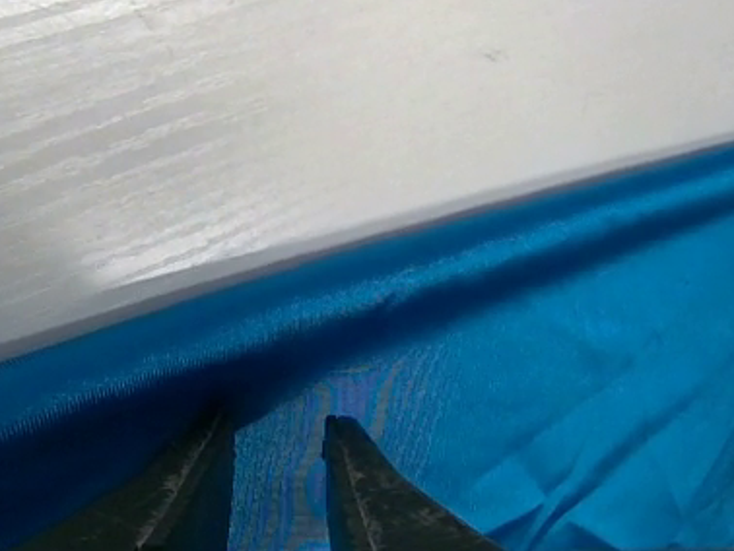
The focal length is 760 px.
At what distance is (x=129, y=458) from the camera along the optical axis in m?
0.14

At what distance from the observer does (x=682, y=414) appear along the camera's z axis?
0.943 feet

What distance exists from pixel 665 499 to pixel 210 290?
0.764ft

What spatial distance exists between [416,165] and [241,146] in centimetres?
4.4

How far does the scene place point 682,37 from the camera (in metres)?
0.22

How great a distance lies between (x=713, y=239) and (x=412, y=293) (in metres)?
0.14

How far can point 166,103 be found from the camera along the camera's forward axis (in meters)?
0.12

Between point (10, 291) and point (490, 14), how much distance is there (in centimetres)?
11.2

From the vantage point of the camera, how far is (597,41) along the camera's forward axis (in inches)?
7.62

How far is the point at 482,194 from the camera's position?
0.595 ft

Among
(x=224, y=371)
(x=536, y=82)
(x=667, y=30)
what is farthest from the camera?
(x=667, y=30)

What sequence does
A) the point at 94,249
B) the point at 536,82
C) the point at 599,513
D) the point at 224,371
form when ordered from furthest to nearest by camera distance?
1. the point at 599,513
2. the point at 536,82
3. the point at 224,371
4. the point at 94,249

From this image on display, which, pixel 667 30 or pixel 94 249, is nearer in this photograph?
pixel 94 249

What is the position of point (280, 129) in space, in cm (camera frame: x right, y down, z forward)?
(-1.6, -2.6, 13.9)

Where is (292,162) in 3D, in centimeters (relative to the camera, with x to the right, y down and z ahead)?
(-1.4, -2.1, 14.3)

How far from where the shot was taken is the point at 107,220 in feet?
0.40

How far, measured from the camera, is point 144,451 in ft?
0.45

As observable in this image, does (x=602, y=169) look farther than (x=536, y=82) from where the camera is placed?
Yes

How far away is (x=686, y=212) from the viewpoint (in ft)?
0.80

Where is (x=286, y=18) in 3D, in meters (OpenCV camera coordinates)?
(-0.014, -0.044, 0.134)

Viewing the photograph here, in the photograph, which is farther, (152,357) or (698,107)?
(698,107)

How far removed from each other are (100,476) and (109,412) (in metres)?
0.01

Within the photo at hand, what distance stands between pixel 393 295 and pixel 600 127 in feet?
0.26
